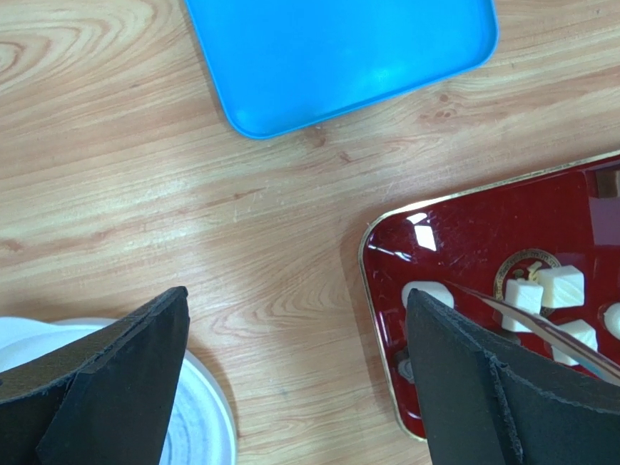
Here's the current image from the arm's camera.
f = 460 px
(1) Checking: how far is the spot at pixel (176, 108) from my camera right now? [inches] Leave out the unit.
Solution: 11.6
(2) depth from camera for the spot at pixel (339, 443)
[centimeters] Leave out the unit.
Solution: 33.5
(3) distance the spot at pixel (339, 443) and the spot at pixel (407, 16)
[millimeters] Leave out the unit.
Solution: 300
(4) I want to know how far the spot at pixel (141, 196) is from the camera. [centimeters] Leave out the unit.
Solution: 29.9
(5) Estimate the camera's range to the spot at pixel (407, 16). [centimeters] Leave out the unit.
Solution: 30.3
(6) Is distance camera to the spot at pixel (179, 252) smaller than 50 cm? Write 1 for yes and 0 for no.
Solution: 1
